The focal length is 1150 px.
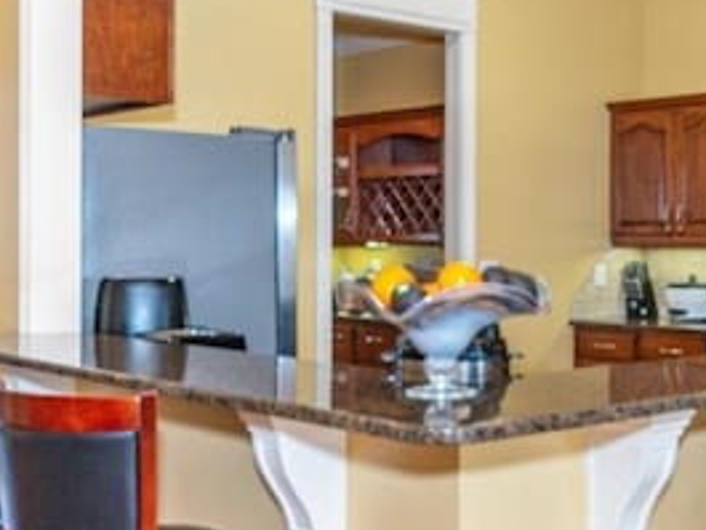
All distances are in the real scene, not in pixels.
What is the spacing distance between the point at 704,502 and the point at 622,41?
4.32m

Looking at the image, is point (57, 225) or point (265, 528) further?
point (57, 225)

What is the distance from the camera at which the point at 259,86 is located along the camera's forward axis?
4.72m

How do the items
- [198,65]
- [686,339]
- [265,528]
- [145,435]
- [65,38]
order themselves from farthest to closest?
[686,339], [198,65], [65,38], [265,528], [145,435]

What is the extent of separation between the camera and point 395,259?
25.4 ft

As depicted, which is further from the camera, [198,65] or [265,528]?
[198,65]

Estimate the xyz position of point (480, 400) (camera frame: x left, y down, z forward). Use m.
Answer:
(-0.20, 0.21, 1.78)

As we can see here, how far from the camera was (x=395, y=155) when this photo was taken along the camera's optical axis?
735 centimetres

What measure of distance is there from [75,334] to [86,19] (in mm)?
1006

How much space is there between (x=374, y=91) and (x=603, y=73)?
249 cm

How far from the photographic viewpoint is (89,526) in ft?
6.32

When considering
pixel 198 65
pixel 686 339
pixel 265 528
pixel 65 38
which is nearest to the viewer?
pixel 265 528

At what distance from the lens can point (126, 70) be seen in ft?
12.3

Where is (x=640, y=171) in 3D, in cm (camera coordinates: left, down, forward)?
(-152, -49, 597)

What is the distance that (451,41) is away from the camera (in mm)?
5516

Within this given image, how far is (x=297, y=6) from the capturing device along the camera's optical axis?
15.8 ft

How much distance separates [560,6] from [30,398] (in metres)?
4.53

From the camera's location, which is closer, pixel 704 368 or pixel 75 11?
pixel 704 368

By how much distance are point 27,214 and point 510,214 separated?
291 centimetres

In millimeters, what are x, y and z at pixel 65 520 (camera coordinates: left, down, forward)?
(443, 399, 1938)

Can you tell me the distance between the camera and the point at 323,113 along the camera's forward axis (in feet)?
16.1

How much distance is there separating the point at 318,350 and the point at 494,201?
1247 millimetres

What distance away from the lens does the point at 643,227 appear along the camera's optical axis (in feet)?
19.6
